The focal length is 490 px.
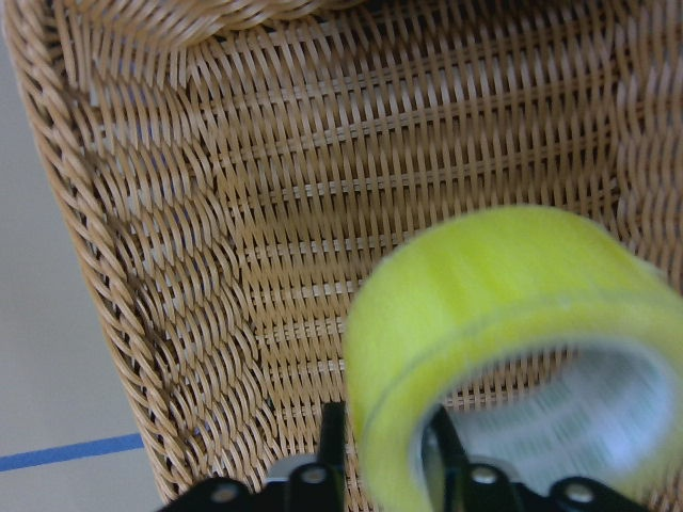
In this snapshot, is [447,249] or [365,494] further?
[365,494]

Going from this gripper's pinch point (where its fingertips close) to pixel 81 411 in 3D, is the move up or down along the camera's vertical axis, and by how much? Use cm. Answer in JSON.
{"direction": "down", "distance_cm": 3.6}

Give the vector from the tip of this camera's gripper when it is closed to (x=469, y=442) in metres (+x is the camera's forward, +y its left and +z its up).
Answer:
(0.029, -0.035, -0.013)

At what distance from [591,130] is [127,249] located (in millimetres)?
194

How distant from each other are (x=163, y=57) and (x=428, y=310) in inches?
6.22

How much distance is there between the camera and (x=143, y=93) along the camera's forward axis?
19.9cm

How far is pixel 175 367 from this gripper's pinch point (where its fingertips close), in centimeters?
9.7

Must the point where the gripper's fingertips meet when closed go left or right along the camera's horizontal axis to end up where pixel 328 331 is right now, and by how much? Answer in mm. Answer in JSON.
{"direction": "left", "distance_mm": 20}

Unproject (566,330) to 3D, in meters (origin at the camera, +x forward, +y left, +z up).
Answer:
(0.111, -0.050, -0.016)

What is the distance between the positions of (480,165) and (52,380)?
0.887ft

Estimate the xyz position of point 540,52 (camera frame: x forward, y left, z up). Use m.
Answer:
(0.199, -0.079, 0.083)

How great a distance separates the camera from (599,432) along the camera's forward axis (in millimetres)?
163

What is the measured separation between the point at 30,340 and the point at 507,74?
29.0 cm

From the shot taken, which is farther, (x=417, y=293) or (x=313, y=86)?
(x=313, y=86)

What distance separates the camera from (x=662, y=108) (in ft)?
0.622

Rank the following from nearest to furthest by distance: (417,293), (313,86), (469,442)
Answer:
(417,293) < (469,442) < (313,86)

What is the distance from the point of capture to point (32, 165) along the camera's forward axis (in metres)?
0.250

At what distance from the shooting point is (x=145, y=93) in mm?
200

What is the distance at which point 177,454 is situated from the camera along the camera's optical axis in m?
0.206

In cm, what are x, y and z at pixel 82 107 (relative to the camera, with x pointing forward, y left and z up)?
(17.6, 9.3, 5.4)

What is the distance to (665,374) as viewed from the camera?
13.8 centimetres

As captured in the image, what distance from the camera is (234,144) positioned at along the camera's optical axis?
0.221 meters

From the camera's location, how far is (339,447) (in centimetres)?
12.4

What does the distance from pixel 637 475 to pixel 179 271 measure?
0.183 m

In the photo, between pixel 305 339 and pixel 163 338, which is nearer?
pixel 163 338

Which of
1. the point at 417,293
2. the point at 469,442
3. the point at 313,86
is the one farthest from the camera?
the point at 313,86

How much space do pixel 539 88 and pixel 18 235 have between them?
268mm
